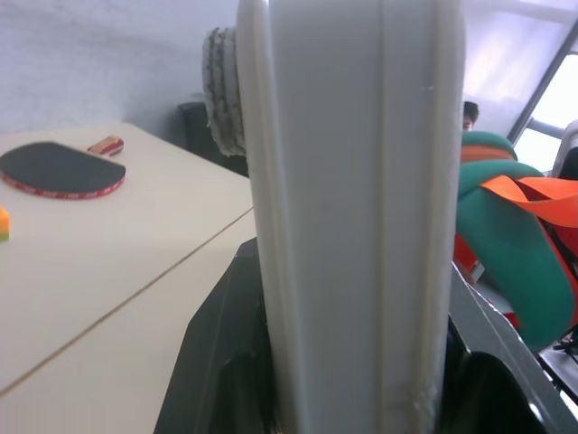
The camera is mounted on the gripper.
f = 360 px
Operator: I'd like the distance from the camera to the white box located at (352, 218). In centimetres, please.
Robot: Roughly 5.7 cm
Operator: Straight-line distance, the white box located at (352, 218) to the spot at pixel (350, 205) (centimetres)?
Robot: Roughly 0.2 cm
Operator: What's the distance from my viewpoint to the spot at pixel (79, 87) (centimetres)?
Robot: Roughly 69.5 cm
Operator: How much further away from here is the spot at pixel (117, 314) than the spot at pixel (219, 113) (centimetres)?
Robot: Roughly 27.6 cm
